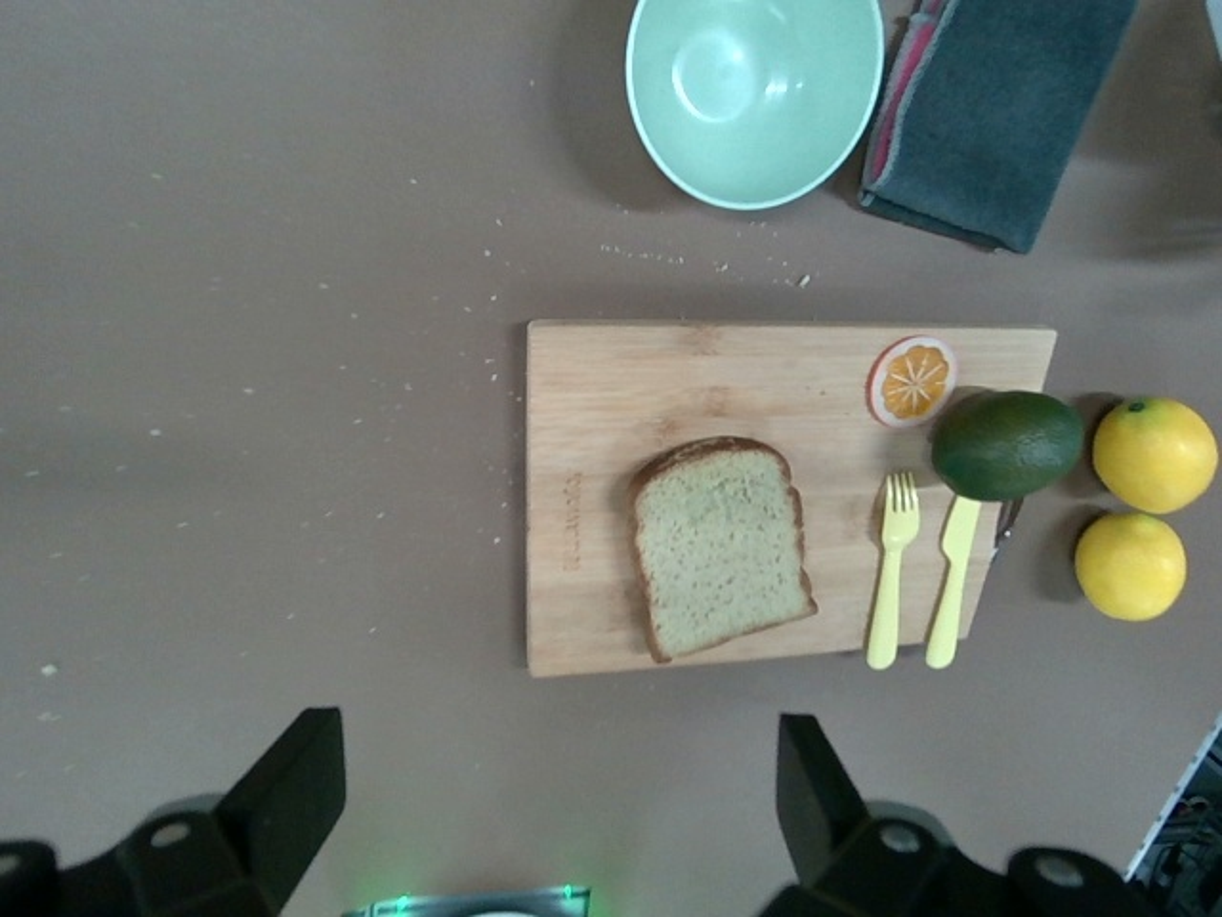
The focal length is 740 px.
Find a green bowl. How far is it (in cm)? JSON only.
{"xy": [753, 94], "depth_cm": 37.2}
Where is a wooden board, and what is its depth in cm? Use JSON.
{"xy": [621, 392], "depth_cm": 42.4}
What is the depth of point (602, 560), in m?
0.469
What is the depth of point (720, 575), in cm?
47.0
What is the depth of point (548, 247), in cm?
39.6
